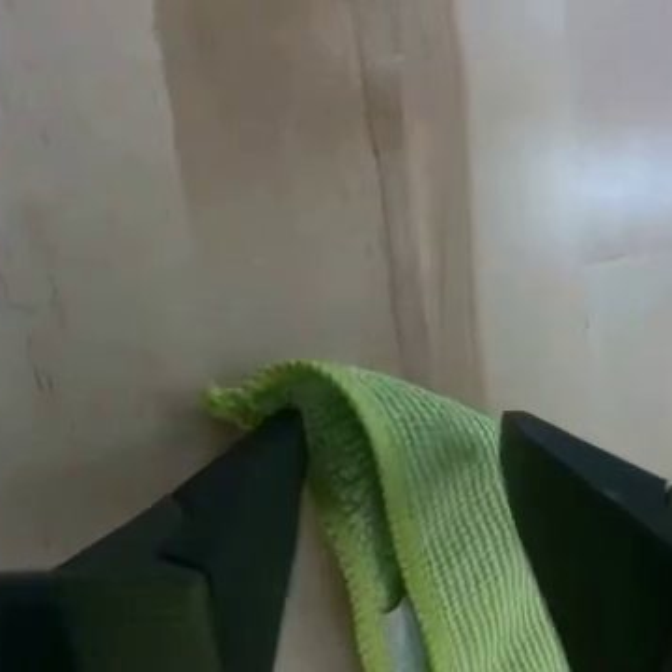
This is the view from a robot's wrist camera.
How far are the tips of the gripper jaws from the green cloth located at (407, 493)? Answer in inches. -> About 0.4 inches from the green cloth located at (407, 493).
